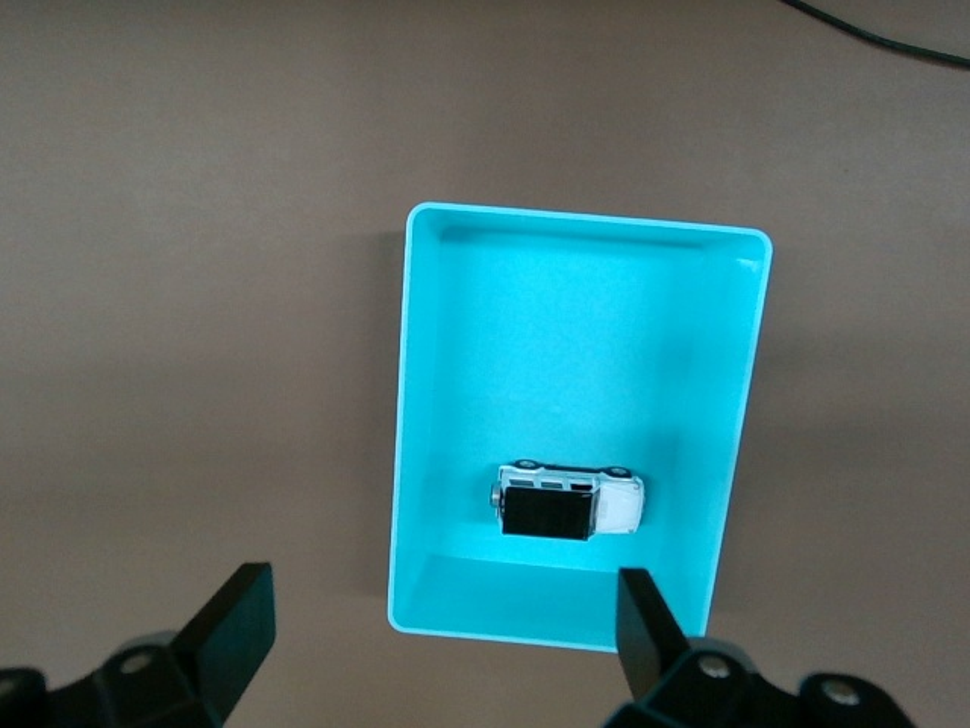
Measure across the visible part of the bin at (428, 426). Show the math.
Actual size: about 21.8 cm
Edge pixels: (398, 422), (736, 451)
Apparent size = sqrt((736 - 398)^2 + (451 - 422)^2) = 339 px
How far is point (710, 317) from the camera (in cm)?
42.0
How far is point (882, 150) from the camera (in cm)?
40.3
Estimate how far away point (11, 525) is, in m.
0.489
